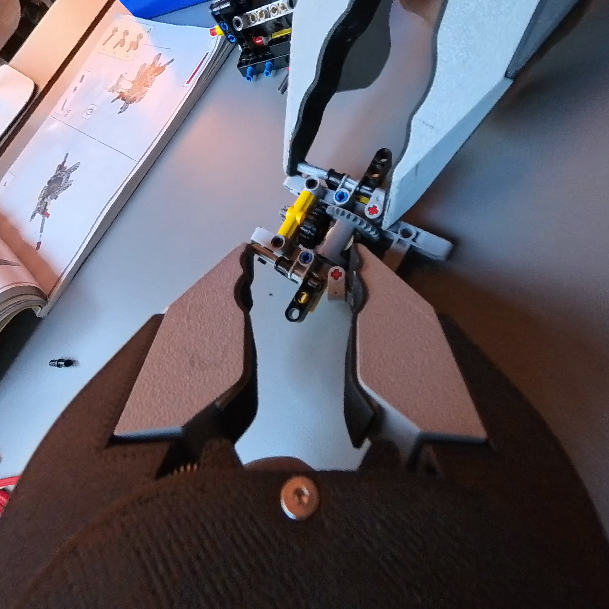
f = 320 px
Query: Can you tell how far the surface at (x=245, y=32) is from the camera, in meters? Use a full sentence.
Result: Along the camera's viewing axis, the surface at (x=245, y=32) is 0.202 meters out.
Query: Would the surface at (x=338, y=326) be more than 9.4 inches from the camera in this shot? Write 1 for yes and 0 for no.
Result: 0
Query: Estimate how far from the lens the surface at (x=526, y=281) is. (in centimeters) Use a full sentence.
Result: Looking through the camera, the surface at (x=526, y=281) is about 12.9 centimeters away.
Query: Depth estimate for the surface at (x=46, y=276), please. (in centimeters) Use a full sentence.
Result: The estimated depth of the surface at (x=46, y=276) from the camera is 24.7 centimeters.
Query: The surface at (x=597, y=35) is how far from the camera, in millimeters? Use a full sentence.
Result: The surface at (x=597, y=35) has a depth from the camera of 138 millimeters.
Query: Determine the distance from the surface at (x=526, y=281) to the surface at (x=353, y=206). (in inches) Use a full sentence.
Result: A straight line from the surface at (x=526, y=281) to the surface at (x=353, y=206) would be 3.1 inches long.
